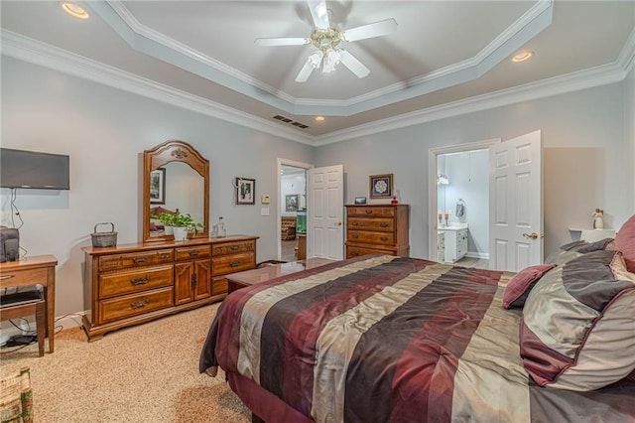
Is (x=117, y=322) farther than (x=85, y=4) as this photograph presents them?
Yes

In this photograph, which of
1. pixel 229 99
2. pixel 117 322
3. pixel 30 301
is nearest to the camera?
pixel 30 301

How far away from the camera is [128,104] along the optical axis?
311cm

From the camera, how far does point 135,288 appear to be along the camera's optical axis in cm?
270

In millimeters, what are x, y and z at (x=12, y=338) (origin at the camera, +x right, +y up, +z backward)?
(-2743, -1138, -2424)

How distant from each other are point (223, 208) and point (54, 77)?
222 cm

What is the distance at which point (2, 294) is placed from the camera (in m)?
2.35

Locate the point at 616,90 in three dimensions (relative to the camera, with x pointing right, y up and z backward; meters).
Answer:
(3.15, 1.27, -2.84)

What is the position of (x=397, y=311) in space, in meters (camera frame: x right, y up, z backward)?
(0.39, -0.49, -1.32)

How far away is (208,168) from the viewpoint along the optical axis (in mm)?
3777

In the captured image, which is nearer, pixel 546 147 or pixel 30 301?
pixel 30 301

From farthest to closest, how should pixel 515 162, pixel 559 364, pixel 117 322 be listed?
pixel 515 162 > pixel 117 322 > pixel 559 364

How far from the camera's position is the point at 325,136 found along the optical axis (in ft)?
17.5

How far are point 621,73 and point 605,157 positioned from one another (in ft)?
2.80

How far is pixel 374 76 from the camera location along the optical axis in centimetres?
341

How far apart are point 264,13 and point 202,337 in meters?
2.97

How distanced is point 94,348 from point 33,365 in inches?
14.5

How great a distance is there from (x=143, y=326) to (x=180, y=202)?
150 centimetres

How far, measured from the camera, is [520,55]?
264 cm

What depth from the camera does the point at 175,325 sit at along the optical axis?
2775 millimetres

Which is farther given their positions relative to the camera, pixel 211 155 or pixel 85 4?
pixel 211 155

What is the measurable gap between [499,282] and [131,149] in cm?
383

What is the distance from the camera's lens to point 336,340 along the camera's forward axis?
1097mm
